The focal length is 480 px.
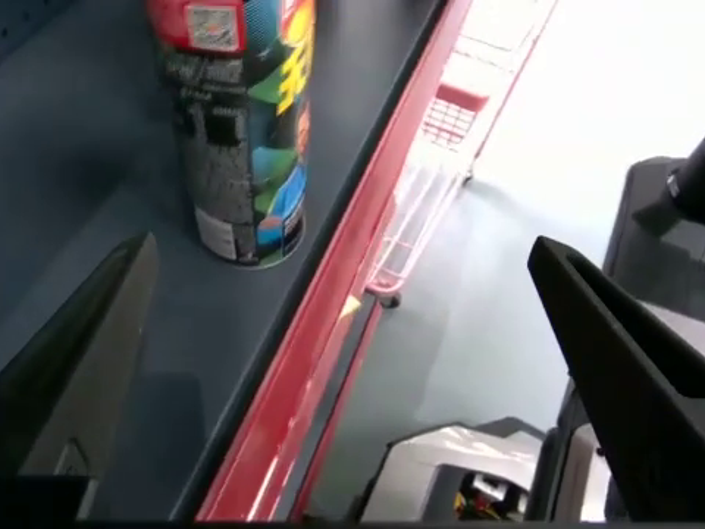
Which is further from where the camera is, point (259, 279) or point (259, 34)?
point (259, 279)

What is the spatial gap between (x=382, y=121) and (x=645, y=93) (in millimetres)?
2030

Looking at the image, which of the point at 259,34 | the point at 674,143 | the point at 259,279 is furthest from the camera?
the point at 674,143

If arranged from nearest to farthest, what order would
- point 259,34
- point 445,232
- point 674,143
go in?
point 259,34
point 445,232
point 674,143

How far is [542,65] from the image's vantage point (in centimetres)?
201.6

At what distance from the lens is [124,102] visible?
350mm

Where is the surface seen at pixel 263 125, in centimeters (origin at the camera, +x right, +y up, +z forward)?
(-3.9, 5.9, 20.5)

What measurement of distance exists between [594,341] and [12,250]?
0.307 meters

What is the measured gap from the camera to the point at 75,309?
0.287ft

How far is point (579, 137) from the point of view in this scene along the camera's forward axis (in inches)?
75.18

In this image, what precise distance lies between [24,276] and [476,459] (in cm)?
89.9

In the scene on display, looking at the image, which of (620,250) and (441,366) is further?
(441,366)

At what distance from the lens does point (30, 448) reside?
2.46 inches

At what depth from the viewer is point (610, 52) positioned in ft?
6.583

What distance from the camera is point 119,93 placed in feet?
1.164

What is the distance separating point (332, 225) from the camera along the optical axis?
0.313m

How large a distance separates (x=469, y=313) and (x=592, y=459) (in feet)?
3.334

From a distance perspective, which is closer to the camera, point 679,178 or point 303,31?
point 303,31

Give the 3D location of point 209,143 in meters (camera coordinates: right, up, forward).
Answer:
(-0.065, 0.054, 0.212)

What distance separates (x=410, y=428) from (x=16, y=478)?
3.942ft

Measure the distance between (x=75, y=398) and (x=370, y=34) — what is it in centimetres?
42.2

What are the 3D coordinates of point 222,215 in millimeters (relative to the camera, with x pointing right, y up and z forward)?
(-69, 26, 249)

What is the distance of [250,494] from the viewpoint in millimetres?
242
